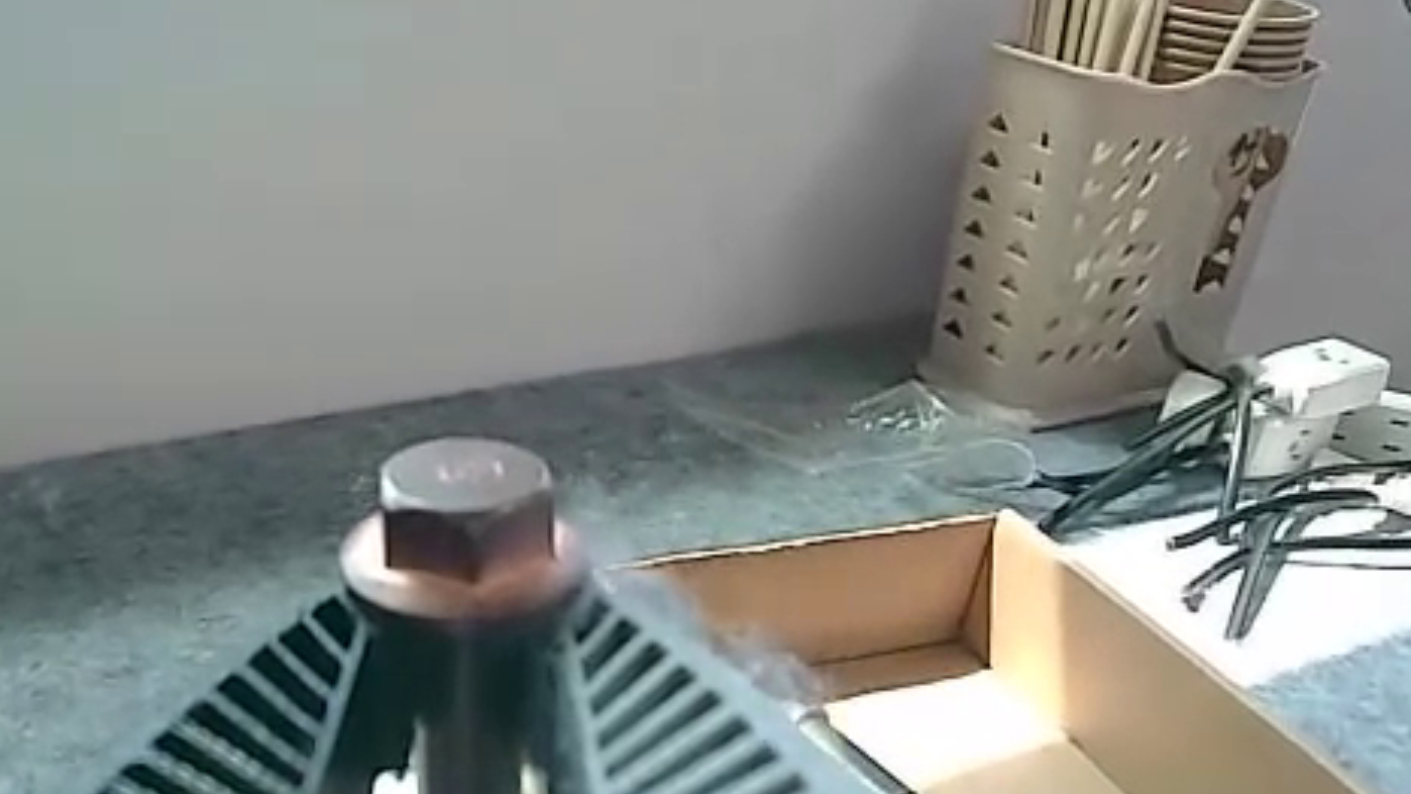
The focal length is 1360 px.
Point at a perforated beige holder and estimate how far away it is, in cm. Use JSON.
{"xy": [1118, 195], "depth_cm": 57.7}
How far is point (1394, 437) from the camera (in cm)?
59.4
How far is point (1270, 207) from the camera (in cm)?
62.4
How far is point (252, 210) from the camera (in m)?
0.51
